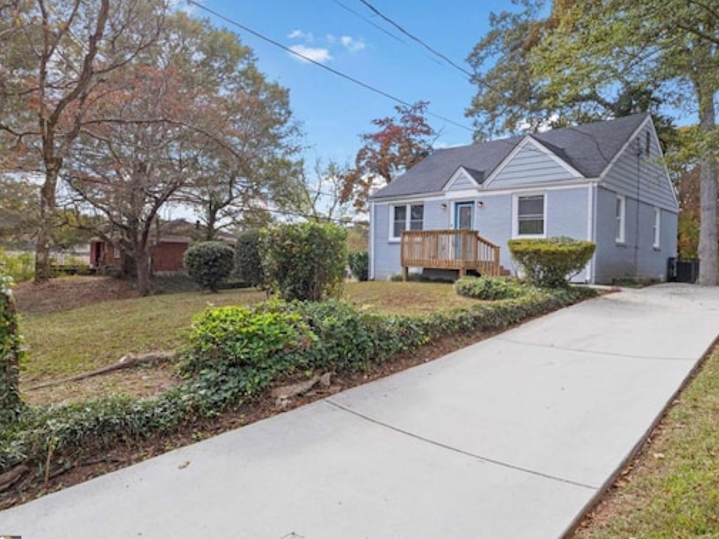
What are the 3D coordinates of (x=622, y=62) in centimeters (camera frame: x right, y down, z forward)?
(451, -355, 743)

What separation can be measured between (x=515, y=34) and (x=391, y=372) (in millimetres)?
17821

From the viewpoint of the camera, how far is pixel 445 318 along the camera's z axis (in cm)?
573

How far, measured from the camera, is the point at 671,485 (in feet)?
8.01

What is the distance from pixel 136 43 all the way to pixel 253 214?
345 inches

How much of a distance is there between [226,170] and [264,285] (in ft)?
34.3

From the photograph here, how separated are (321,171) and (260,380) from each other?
76.4 ft

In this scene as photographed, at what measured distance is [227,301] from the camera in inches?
383

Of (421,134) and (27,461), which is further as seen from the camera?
(421,134)

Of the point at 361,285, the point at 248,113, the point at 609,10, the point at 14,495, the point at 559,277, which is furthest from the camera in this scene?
the point at 248,113

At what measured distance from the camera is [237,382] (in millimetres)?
3694

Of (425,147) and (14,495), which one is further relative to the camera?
(425,147)

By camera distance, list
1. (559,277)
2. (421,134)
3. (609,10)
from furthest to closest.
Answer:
1. (421,134)
2. (559,277)
3. (609,10)

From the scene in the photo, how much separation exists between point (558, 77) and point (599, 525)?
7.92 metres

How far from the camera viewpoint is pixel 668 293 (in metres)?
9.56

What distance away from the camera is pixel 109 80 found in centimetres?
1193

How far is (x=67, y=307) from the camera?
12.4 metres

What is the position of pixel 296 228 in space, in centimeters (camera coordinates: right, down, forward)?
(-82, -53, 596)

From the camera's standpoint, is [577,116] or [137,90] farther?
[577,116]

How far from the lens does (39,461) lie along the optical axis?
277cm

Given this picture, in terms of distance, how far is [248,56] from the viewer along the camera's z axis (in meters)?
20.7

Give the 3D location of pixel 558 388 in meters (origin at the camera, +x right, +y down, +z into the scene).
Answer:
(1.80, 1.07, 4.00)

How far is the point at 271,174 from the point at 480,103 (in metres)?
9.72
